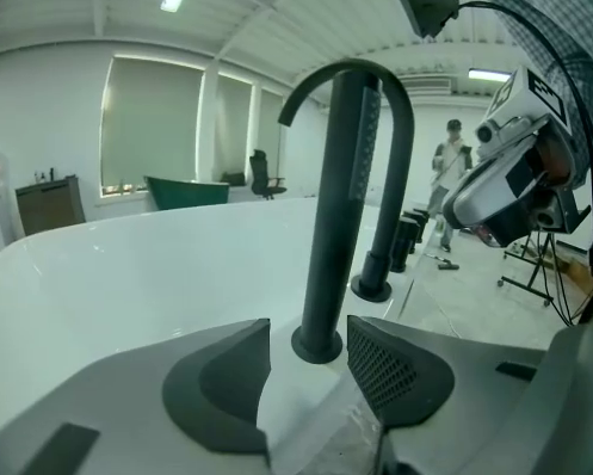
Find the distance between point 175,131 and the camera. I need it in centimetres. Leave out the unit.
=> 251.5
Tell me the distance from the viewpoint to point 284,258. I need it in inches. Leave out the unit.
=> 36.5
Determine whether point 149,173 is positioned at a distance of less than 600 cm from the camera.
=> Yes.
